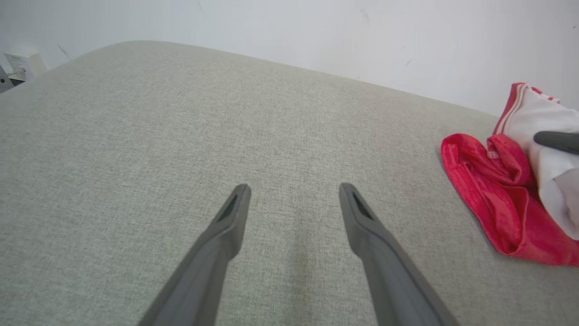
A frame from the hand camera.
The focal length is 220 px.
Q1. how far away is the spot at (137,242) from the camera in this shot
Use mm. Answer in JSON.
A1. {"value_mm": 133}

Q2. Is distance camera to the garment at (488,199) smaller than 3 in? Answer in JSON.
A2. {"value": false}

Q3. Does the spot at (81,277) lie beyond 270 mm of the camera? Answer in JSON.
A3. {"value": false}

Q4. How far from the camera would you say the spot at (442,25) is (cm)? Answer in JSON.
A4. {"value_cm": 55.4}

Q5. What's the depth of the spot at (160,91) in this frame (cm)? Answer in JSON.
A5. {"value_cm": 24.2}

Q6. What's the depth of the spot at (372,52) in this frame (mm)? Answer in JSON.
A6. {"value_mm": 613}

